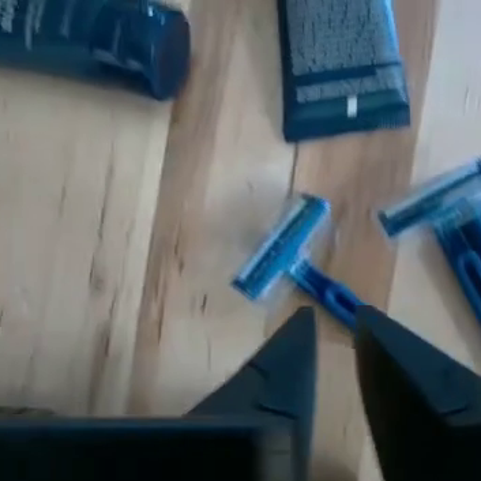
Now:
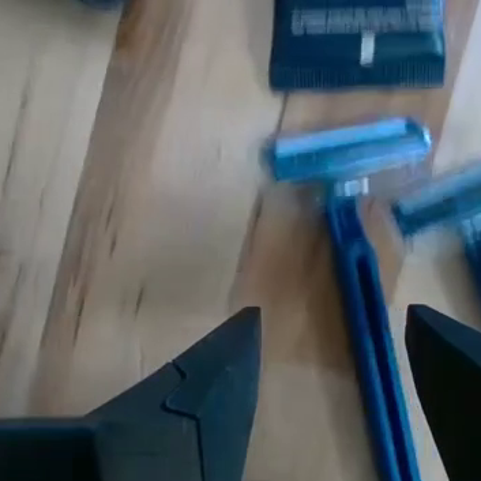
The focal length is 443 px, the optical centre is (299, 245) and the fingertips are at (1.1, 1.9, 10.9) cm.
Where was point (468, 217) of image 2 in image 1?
[437, 218]
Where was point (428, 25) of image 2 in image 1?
[394, 84]
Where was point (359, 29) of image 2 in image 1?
[344, 94]
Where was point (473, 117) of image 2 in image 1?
[435, 144]
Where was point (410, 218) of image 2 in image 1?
[393, 222]
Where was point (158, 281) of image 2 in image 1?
[216, 290]
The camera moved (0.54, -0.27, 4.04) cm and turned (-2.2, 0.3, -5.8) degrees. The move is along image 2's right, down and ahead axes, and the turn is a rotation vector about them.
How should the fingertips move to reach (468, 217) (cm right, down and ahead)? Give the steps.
Match in image 1: (437, 218)
Lens distortion: small
Without the rotation = (437, 218) rotated by (2.2, -0.3, 5.8) degrees = (438, 215)
Parallax in x = 438 - 468 = -30 px
Pixels from centre = 438 - 299 = 139 px
Depth = (focal length * move right - pixels from centre * move ahead) / parallax = (443 * 0.54 - 139 * 4.04) / (-30) = (239.22 - 561.56) / (-30) = -322.34 / (-30) = 10.7 cm
Right of the camera = (x - centre x) * depth / focal length = (468 - 299) * 10.7 / 443 = 4.1 cm
Down from the camera = (y - centre y) * depth / focal length = (217 - 245) * 10.7 / 443 = -0.7 cm
From the fingertips = (right, down, depth) - fingertips = (4.1, -0.7, 10.7) - (1.1, 1.9, 10.9) = (3.0, -2.6, -0.2) cm
Would the fingertips close on that exact spot? no
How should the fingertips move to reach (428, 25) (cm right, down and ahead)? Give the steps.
Match in image 1: (394, 84)
Lens distortion: small
Without the rotation = (394, 84) rotated by (2.2, -0.3, 5.8) degrees = (410, 75)
Parallax in y = 75 - 25 = 50 px
Pixels from centre = 75 - 245 = -170 px
Depth = (focal length * move down - pixels from centre * move ahead) / parallax = (443 * (-0.27) - (-170) * 4.04) / 50 = (-119.61 - (-686.8)) / 50 = 567.19 / 50 = 11.3 cm
Right of the camera = (x - centre x) * depth / focal length = (428 - 299) * 11.3 / 443 = 3.3 cm
Down from the camera = (y - centre y) * depth / focal length = (25 - 245) * 11.3 / 443 = -5.6 cm
From the fingertips = (right, down, depth) - fingertips = (3.3, -5.6, 11.3) - (1.1, 1.9, 10.9) = (2.2, -7.5, 0.4) cm
Would the fingertips close on that exact spot? no
